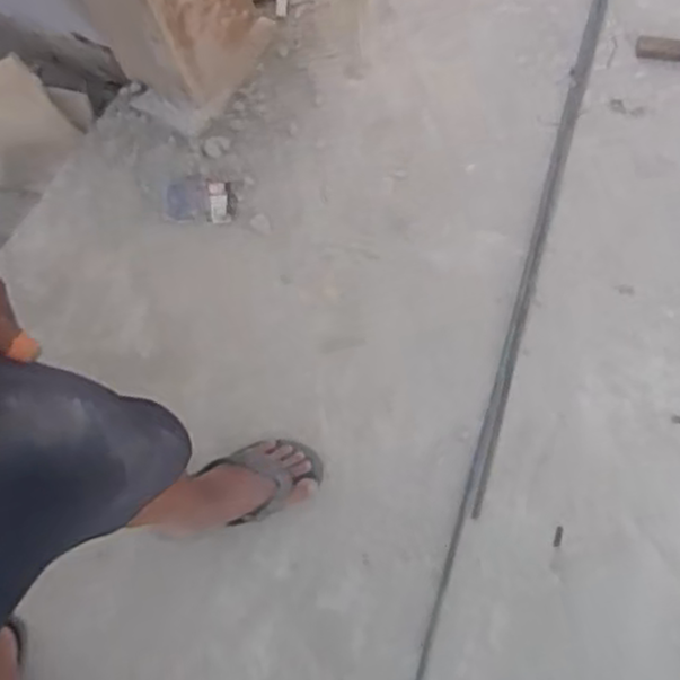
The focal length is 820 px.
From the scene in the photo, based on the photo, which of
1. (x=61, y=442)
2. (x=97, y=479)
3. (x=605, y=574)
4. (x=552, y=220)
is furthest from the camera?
(x=552, y=220)

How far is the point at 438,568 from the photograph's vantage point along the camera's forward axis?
127.9cm

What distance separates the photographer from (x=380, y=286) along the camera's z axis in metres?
1.43

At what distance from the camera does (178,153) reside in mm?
1521

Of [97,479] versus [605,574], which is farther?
[605,574]

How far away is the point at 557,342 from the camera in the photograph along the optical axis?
136.9 cm

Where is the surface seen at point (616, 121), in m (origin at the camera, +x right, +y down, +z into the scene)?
(0.525, -0.417, 1.483)

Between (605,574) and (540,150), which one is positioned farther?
(540,150)

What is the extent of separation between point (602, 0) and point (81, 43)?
1.05 m

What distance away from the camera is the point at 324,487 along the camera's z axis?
52.34 inches

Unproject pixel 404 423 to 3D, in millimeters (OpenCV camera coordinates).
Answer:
(107, 127, 1340)

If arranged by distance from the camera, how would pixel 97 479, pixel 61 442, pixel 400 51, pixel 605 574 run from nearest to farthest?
pixel 61 442, pixel 97 479, pixel 605 574, pixel 400 51

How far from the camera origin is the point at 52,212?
1529 millimetres

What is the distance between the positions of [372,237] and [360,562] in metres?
0.54

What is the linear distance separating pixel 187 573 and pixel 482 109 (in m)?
0.93

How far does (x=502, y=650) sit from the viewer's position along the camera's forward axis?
123.0 centimetres

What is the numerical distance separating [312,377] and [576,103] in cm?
70.2

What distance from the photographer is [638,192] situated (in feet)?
4.71

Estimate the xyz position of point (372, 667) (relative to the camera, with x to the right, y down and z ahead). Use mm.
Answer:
(53, 462, 1258)

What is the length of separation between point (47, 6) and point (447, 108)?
2.532ft

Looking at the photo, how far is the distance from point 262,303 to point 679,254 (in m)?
0.73

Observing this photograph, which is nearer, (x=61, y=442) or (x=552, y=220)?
(x=61, y=442)

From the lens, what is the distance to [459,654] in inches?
48.51
